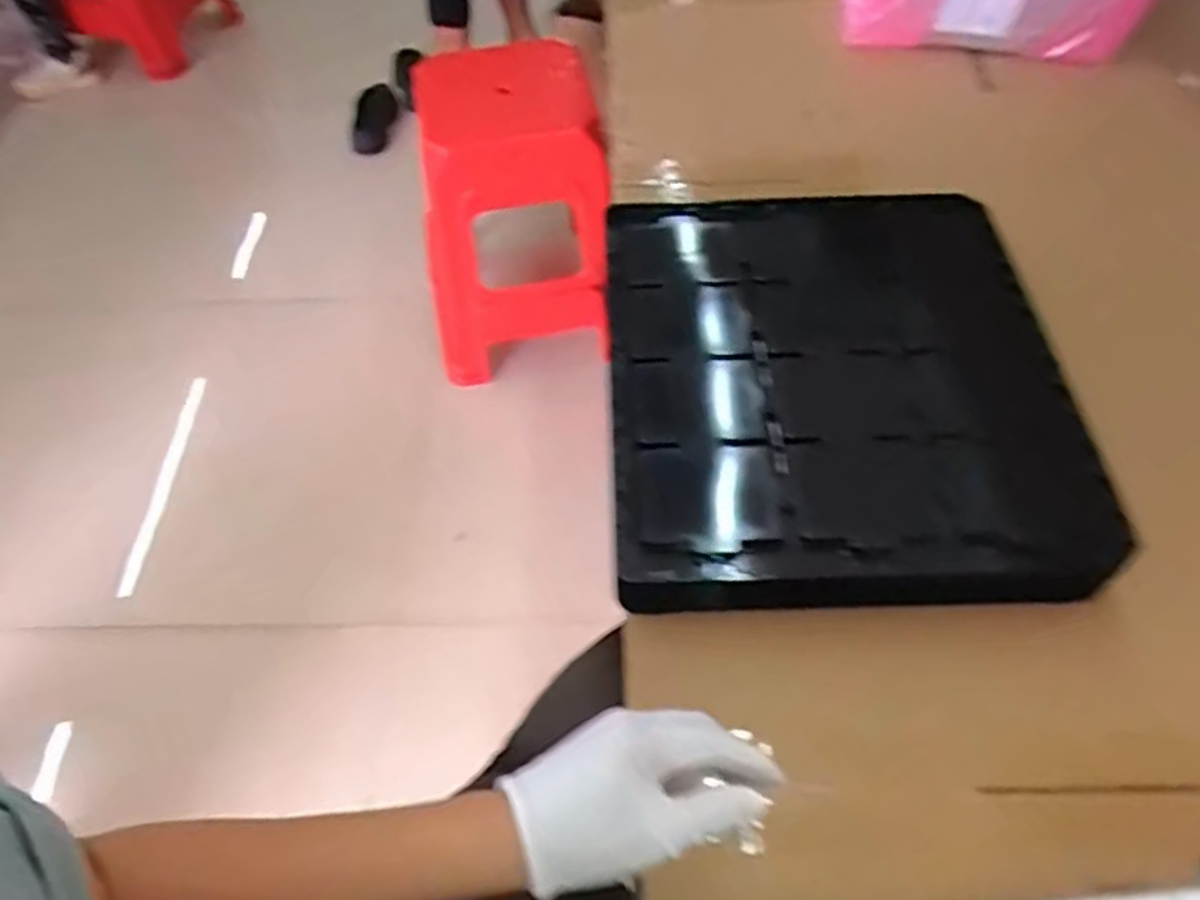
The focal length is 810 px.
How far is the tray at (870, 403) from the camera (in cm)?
64.9
